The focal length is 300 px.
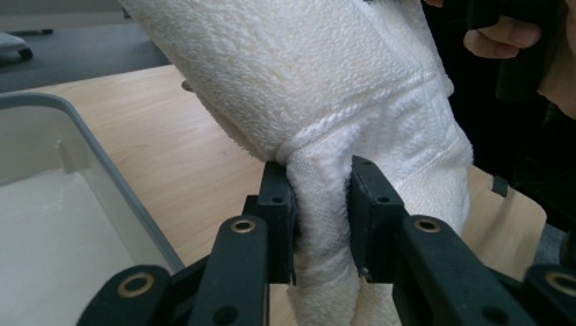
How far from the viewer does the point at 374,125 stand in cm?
10.7

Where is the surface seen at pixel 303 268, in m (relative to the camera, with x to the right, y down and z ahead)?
(0.005, 0.032, 0.090)

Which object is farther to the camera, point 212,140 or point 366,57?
point 212,140

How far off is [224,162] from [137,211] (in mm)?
178

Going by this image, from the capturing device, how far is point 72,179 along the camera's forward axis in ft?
0.986

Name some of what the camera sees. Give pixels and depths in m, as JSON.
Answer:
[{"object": "towel", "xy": [326, 87], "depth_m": 0.090}]

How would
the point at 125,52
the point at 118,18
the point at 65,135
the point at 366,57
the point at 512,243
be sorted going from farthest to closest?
the point at 125,52 > the point at 118,18 > the point at 512,243 > the point at 65,135 > the point at 366,57

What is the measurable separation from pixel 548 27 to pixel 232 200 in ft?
0.968

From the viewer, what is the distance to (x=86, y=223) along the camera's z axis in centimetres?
27.0

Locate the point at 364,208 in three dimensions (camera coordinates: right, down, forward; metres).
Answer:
(0.021, 0.012, 0.080)

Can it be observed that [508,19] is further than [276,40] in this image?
Yes

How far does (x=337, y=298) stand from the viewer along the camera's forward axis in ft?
0.293

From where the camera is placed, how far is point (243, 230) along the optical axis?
6.9 cm

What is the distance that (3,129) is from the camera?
0.258 m

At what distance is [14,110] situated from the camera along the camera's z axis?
25.6 centimetres

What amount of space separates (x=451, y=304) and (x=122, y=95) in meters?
0.488

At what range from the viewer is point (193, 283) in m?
0.067

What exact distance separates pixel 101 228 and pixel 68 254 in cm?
3.1
